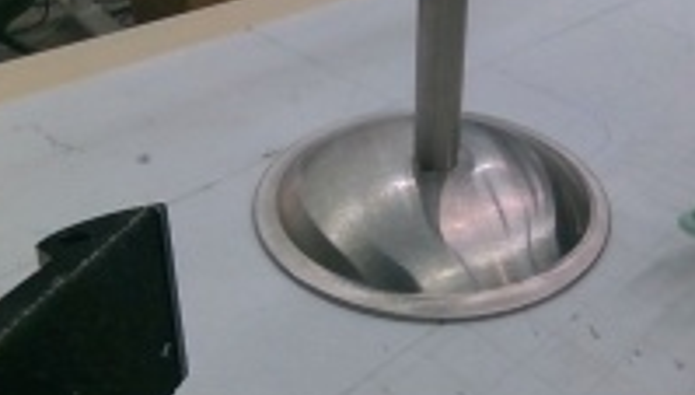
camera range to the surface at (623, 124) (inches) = 15
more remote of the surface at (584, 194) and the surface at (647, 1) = surface at (647, 1)
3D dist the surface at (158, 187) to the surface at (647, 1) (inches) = 15
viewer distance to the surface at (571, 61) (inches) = 18
